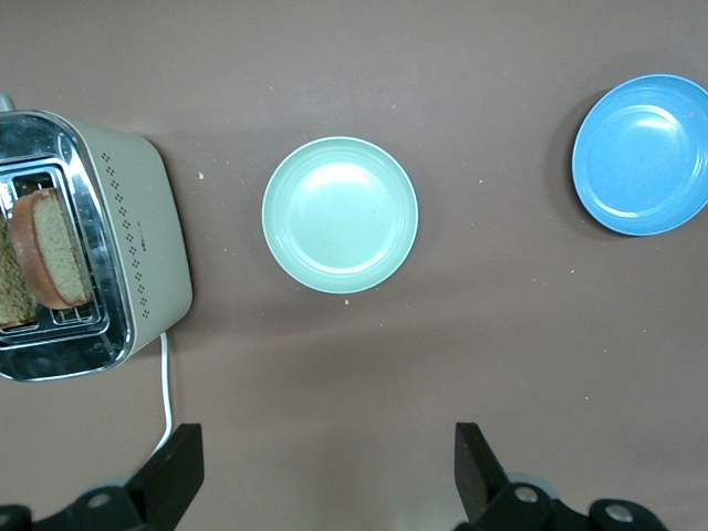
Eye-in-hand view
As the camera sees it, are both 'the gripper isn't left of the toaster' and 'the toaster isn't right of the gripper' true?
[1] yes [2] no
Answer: 1
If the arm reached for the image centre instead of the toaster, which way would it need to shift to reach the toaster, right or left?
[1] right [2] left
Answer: 2
